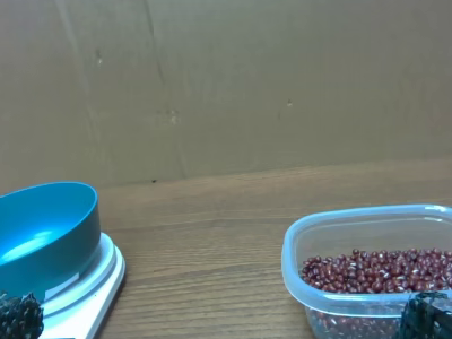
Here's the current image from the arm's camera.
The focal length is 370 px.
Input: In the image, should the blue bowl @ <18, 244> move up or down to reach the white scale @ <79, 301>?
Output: Down.
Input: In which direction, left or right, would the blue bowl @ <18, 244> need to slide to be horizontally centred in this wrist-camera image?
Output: Right.
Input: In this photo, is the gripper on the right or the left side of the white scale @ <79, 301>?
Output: Right.
